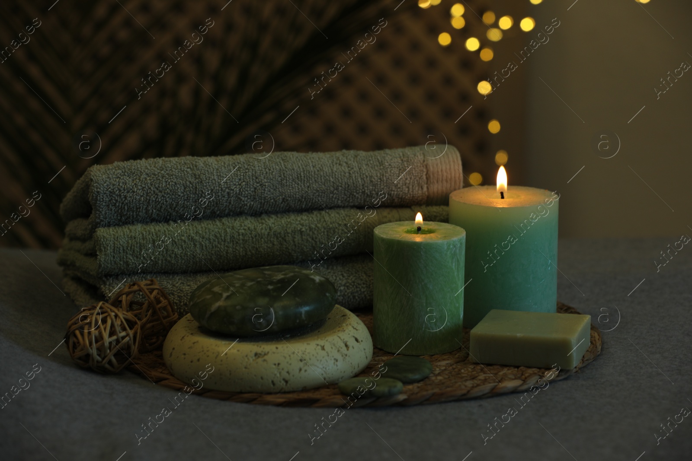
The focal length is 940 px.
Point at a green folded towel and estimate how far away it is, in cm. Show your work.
Pixel: (259, 184)
Edges: (63, 201), (459, 170)
Size in the image = √((459 - 63)² + (201 - 170)²) = 397 px
Physical size ≈ 32.3 cm
Distance from the camera = focal length · physical size / size in the image = 940 · 32.3 / 397 = 76.5 cm
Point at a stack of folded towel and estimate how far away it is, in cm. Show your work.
Pixel: (245, 218)
Edges: (63, 243), (459, 188)
Size in the image = √((459 - 63)² + (243 - 188)²) = 400 px
Physical size ≈ 32.5 cm
Distance from the camera = focal length · physical size / size in the image = 940 · 32.5 / 400 = 76.4 cm
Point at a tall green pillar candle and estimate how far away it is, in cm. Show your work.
Pixel: (507, 248)
Edges: (507, 187), (513, 309)
Size in the image = √((513 - 507)² + (309 - 187)²) = 122 px
Physical size ≈ 9.7 cm
Distance from the camera = focal length · physical size / size in the image = 940 · 9.7 / 122 = 74.7 cm
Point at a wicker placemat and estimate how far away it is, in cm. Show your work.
Pixel: (419, 392)
Edges: (129, 368), (599, 351)
Size in the image = √((599 - 129)² + (368 - 351)²) = 470 px
Physical size ≈ 32.7 cm
Distance from the camera = focal length · physical size / size in the image = 940 · 32.7 / 470 = 65.4 cm
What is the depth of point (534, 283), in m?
0.745
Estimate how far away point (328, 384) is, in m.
0.647
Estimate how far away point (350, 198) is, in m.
0.787
